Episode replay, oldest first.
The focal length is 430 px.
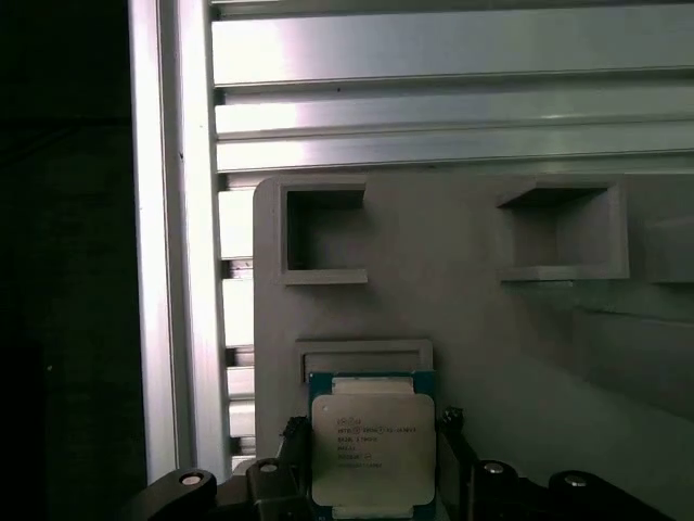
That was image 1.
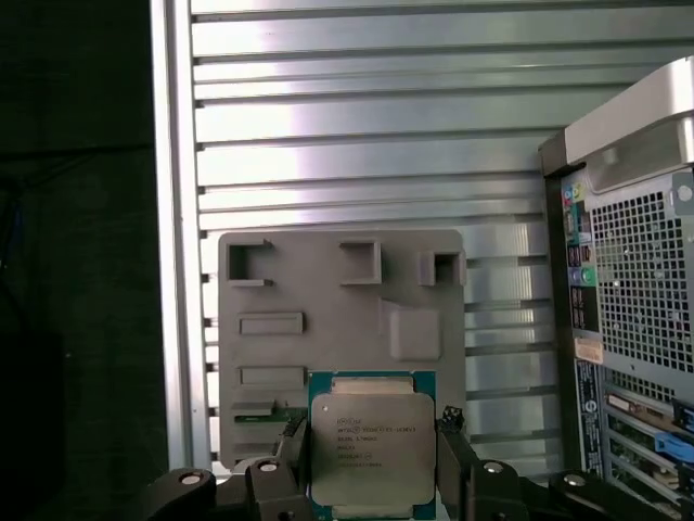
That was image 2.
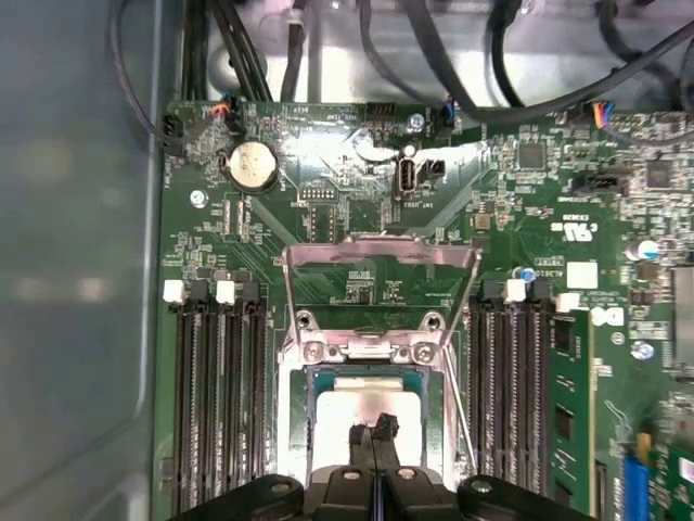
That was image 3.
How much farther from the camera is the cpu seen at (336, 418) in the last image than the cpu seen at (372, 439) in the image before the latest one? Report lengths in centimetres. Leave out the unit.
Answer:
2.9
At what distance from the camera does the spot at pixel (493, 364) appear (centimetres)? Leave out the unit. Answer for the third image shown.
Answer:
18.4
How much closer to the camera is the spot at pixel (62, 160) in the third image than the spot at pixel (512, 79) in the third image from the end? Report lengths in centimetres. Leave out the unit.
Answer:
7.8
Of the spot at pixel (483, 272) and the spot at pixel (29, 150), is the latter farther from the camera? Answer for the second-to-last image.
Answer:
yes
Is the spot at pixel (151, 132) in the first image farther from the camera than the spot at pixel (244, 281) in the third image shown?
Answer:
yes
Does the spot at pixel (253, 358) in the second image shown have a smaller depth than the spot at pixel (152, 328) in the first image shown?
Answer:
no
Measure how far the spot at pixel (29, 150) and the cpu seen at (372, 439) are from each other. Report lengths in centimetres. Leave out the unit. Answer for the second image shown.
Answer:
145.3
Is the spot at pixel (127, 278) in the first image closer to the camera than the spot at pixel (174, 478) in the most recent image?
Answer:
no
